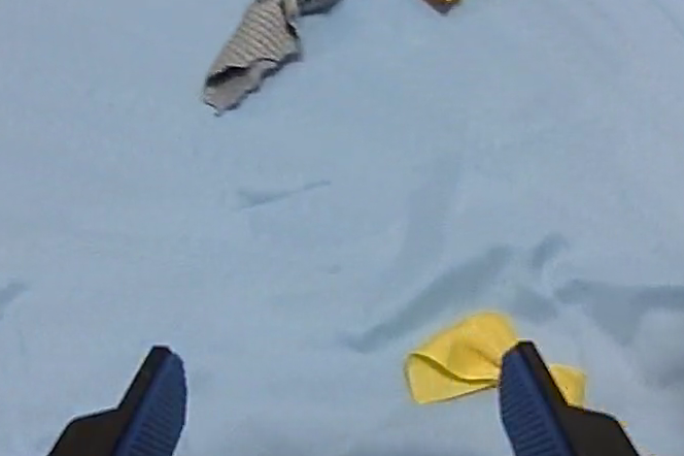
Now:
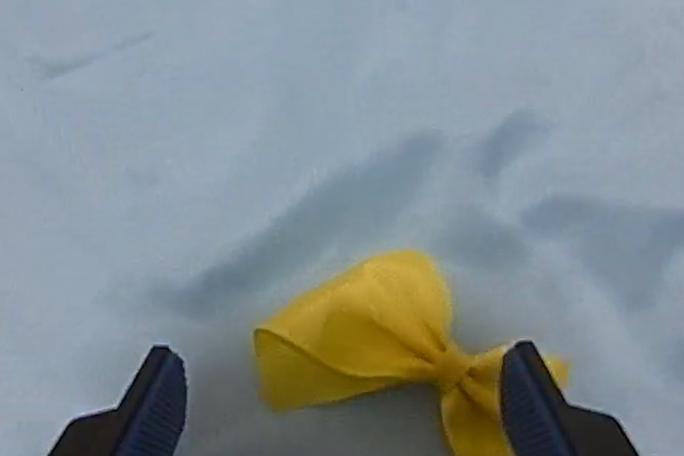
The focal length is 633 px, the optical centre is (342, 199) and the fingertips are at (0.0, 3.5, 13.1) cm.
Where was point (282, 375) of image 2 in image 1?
[425, 380]
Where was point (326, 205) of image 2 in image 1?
[444, 287]
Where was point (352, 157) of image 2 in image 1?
[459, 258]
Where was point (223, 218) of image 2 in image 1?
[382, 294]
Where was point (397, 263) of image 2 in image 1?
[487, 318]
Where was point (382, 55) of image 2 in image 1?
[473, 194]
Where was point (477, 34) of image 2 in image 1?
[528, 184]
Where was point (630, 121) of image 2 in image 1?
[621, 234]
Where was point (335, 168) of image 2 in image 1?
[449, 265]
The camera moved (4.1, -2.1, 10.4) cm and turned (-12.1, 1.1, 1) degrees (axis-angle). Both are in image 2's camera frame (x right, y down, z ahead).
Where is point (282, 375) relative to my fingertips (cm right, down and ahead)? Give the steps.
In image 1: (425, 380)
Lens distortion: small
With the camera's turn undone = (425, 380) rotated by (12.1, -1.1, -1) degrees = (412, 240)
Shift in y = 240 - 375 = -135 px
Pixels from centre = 240 - 199 = 41 px
Depth = (focal length × move down - pixels from centre × move ahead) / shift = (633 × (-2.1) - 41 × 10.4) / (-135) = (-1329.3 - 426.4) / (-135) = -1755.7 / (-135) = 13.0 cm
Right of the camera = (x - centre x) × depth / focal length = (282 - 342) × 13.0 / 633 = -1.2 cm
Down from the camera = (y - centre y) × depth / focal length = (375 - 199) × 13.0 / 633 = 3.6 cm
Offset = (right, down, depth) - fingertips = (-1.2, 3.6, 13.0) - (0.0, 3.5, 13.1) = (-1.2, 0.1, -0.1) cm
Between the fingers? yes
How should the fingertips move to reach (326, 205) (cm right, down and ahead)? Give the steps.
In image 1: (444, 287)
Lens distortion: small
With the camera's turn undone = (444, 287) rotated by (12.1, -1.1, -1) degrees = (431, 151)
Shift in x = 431 - 326 = 105 px
Pixels from centre = 431 - 342 = 89 px
Depth = (focal length × move right - pixels from centre × move ahead) / shift = (633 × 4.1 - 89 × 10.4) / 105 = (2595.3 - 925.6) / 105 = 1669.7 / 105 = 15.9 cm
Right of the camera = (x - centre x) × depth / focal length = (326 - 342) × 15.9 / 633 = -0.4 cm
Down from the camera = (y - centre y) × depth / focal length = (205 - 199) × 15.9 / 633 = 0.2 cm
Offset = (right, down, depth) - fingertips = (-0.4, 0.2, 15.9) - (0.0, 3.5, 13.1) = (-0.4, -3.3, 2.8) cm
Between the fingers? no
